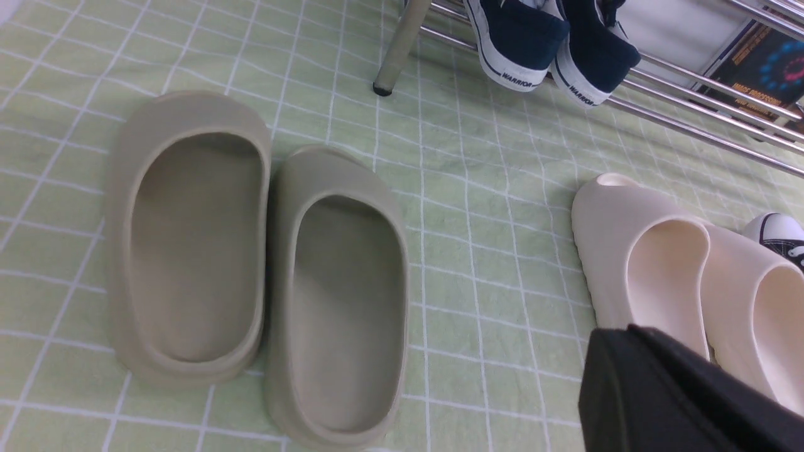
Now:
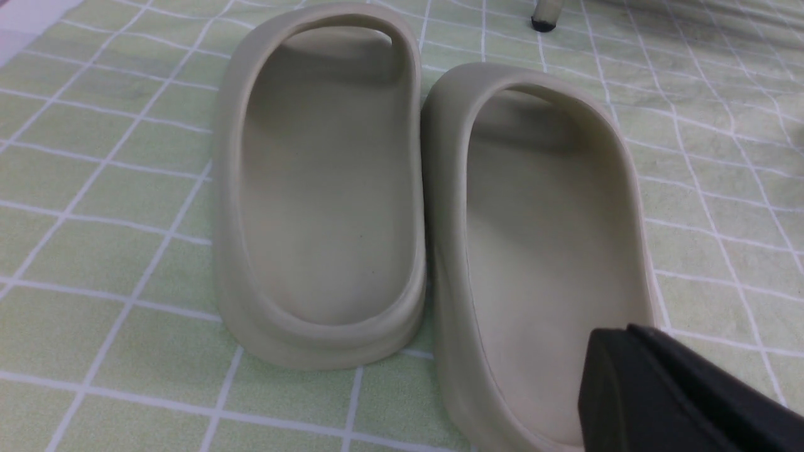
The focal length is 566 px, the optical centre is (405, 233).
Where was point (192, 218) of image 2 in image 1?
[90, 271]
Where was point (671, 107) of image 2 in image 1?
[465, 172]
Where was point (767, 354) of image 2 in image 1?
[485, 364]
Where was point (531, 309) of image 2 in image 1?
[334, 340]
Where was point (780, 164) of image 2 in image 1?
[532, 220]
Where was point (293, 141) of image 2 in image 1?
[170, 208]
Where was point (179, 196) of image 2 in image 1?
[79, 252]
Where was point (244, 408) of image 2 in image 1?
[133, 414]
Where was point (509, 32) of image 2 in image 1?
[354, 95]
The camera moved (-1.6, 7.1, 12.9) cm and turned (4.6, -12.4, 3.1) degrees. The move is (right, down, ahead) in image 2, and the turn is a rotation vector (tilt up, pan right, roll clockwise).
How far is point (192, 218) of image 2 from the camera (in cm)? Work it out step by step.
Same point in image 1: (90, 271)
Lens distortion: small
Corrected for the turn = (90, 271) rotated by (-4.6, 12.4, -3.1) degrees = (237, 324)
Shift in y = 324 - 218 = 106 px
Pixels from centre = 324 - 233 = 91 px
Depth = (focal length * move down - pixels from centre * move ahead) / shift = (566 * 7.1 - 91 * 12.9) / 106 = (4018.6 - 1173.9) / 106 = 2844.7 / 106 = 26.8 cm
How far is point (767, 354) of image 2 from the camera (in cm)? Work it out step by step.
Same point in image 1: (485, 364)
Lens distortion: small
Corrected for the turn = (485, 364) rotated by (-4.6, 12.4, -3.1) degrees = (629, 414)
Shift in x = 629 - 767 = -138 px
Pixels from centre = 629 - 405 = 224 px
Depth = (focal length * move right - pixels from centre * move ahead) / shift = (566 * (-1.6) - 224 * 12.9) / (-138) = (-905.6 - 2889.6) / (-138) = -3795.2 / (-138) = 27.5 cm
